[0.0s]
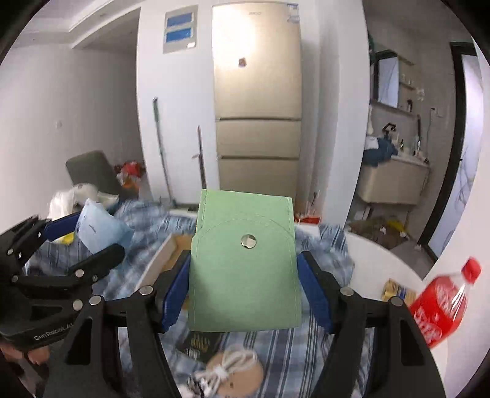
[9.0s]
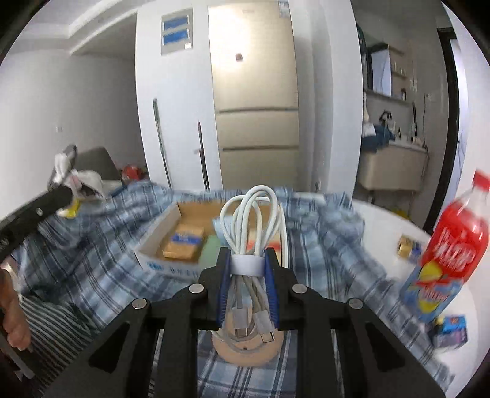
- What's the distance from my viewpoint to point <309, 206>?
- 40.6 cm
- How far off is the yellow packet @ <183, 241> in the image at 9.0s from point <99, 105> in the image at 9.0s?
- 329.3 cm
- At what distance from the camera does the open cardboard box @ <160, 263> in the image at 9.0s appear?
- 26.0 cm
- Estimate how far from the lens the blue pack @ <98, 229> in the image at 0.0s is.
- 12.7 cm
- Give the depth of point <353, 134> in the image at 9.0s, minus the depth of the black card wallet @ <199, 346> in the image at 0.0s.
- 89.7 cm
